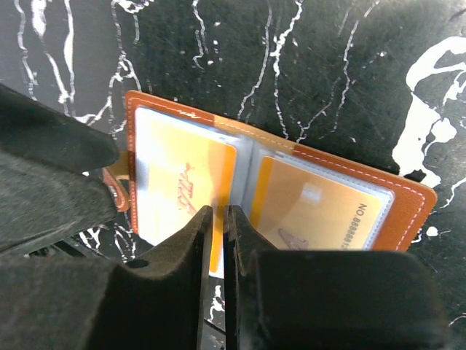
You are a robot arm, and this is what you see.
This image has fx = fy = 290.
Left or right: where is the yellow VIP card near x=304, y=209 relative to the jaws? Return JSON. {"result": "right"}
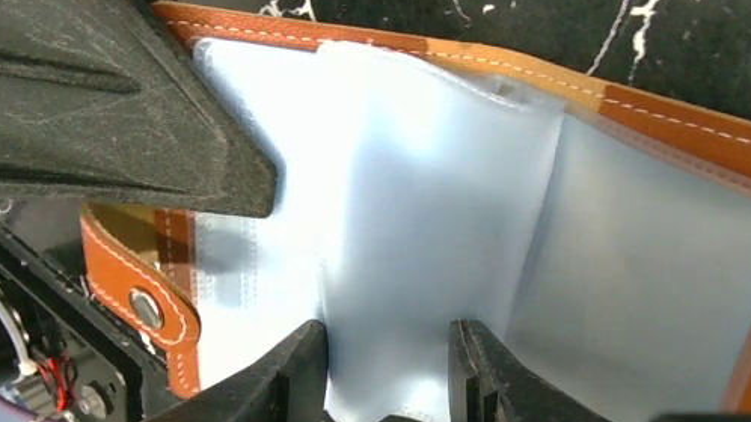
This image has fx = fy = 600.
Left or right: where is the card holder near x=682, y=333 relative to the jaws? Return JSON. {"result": "right"}
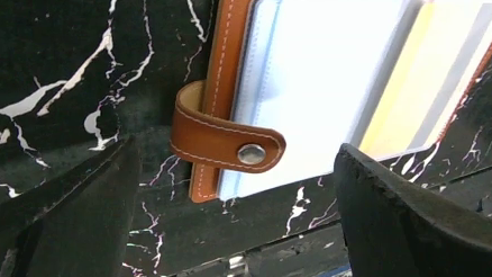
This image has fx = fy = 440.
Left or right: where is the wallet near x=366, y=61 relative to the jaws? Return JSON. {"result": "right"}
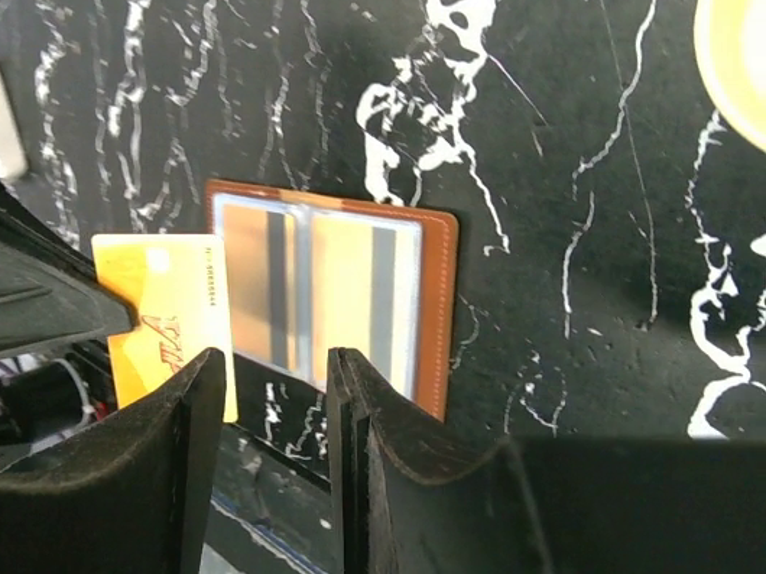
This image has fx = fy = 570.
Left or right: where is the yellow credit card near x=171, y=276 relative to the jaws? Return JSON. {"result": "left"}
